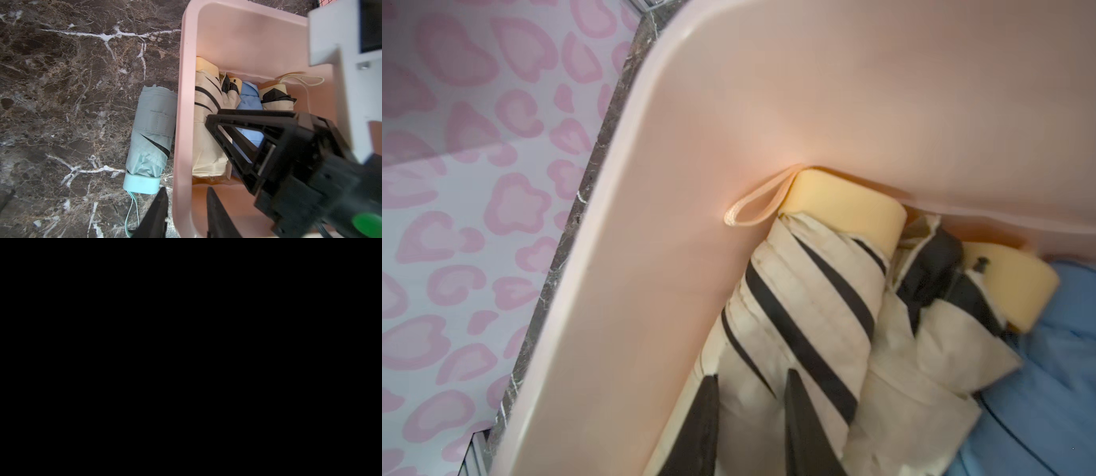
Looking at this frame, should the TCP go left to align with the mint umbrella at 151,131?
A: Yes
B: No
A
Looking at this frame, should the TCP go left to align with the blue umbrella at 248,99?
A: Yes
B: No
B
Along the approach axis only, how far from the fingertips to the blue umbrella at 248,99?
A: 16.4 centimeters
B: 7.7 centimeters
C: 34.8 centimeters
A
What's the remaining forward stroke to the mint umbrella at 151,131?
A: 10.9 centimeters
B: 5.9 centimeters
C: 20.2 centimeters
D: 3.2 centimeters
A
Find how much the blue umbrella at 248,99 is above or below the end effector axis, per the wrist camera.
up 0.9 centimeters
